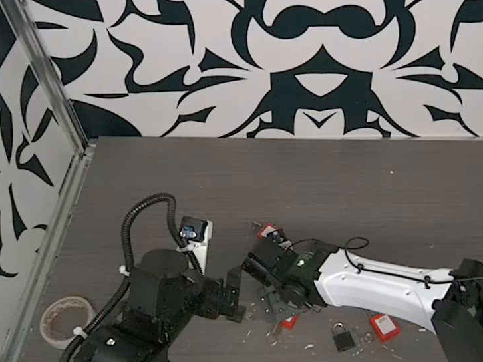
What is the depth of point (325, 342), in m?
0.917
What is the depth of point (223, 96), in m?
1.183
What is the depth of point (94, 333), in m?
0.590
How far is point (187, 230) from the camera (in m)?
0.676
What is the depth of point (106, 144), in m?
1.252
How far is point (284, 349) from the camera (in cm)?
91.4
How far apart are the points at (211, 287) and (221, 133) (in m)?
0.630
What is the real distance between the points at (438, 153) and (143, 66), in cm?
72.8
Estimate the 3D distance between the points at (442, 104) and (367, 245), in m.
0.573
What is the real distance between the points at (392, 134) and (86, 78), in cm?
74.6
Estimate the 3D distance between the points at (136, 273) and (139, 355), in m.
0.090
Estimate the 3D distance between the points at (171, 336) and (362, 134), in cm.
80.4
